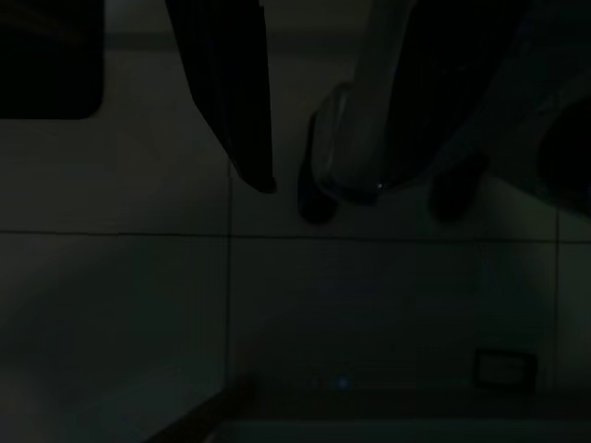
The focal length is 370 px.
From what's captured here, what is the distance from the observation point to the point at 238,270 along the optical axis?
25.09 inches

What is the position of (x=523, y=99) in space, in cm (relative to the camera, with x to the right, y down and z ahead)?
(5.4, -3.1, 8.5)

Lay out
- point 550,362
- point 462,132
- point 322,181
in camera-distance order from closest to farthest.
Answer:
point 462,132 < point 322,181 < point 550,362

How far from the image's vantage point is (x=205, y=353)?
637 millimetres

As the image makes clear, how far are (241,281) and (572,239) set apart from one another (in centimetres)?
58.5

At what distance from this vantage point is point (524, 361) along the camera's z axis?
2.054 feet

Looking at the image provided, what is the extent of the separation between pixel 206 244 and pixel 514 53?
60.0 centimetres

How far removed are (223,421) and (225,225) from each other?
304 millimetres

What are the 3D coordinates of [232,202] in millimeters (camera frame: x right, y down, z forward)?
(-108, -45, 636)

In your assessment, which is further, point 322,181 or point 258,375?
point 258,375

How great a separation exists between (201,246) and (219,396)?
0.243m

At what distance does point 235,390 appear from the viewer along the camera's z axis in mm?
558

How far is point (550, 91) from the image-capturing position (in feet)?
0.285

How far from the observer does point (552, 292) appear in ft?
2.068

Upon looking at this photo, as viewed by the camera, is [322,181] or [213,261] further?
[213,261]

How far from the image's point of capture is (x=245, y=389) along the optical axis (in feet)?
1.947

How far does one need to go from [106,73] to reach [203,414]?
57.9 cm

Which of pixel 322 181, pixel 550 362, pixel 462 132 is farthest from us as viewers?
pixel 550 362

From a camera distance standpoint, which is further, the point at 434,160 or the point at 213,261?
the point at 213,261

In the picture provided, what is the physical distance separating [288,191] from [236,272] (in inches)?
6.60

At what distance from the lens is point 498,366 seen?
62.7 centimetres

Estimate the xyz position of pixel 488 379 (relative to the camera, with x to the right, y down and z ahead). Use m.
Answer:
(0.338, 0.263, 0.626)

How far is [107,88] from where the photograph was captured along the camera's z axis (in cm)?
63.5
